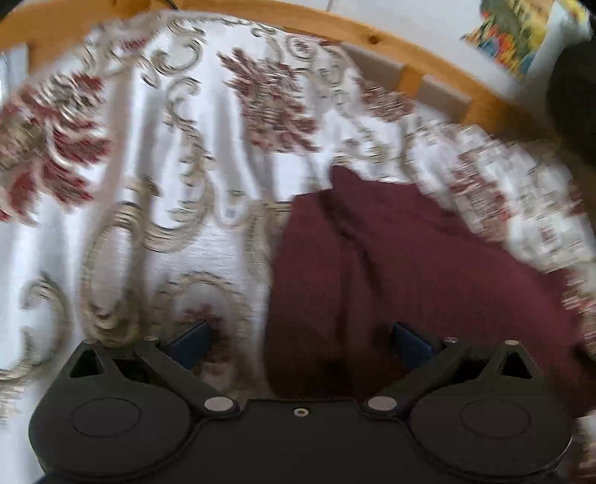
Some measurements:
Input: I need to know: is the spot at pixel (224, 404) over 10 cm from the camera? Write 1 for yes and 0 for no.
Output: 0
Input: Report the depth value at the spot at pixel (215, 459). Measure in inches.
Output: 1.6 in
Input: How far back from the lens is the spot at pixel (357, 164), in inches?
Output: 13.1 in
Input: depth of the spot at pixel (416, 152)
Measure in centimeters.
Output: 39.4 cm
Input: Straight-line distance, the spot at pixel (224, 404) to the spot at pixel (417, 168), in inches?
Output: 15.8 in
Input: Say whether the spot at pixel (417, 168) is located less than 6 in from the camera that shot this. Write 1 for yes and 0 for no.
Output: 0
